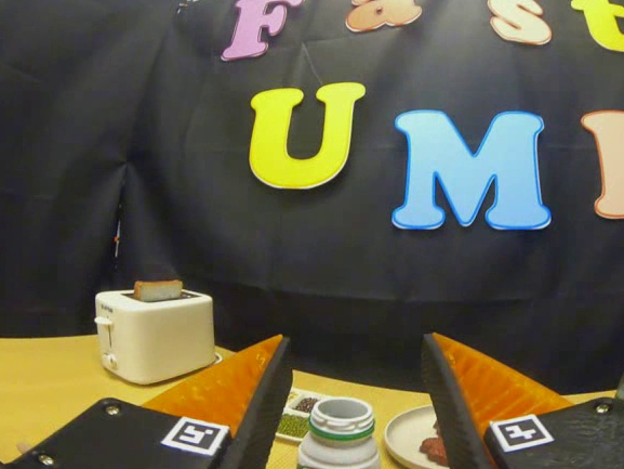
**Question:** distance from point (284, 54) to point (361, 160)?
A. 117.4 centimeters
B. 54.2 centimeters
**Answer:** B

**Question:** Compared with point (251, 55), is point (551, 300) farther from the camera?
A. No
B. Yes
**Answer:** A

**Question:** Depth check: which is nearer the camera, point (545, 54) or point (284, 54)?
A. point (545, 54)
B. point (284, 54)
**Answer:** A

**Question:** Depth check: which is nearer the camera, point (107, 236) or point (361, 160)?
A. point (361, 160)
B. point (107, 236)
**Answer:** A

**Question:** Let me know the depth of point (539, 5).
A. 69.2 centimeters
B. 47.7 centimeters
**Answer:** A

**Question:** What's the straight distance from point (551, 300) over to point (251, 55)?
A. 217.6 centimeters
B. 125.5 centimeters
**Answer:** B

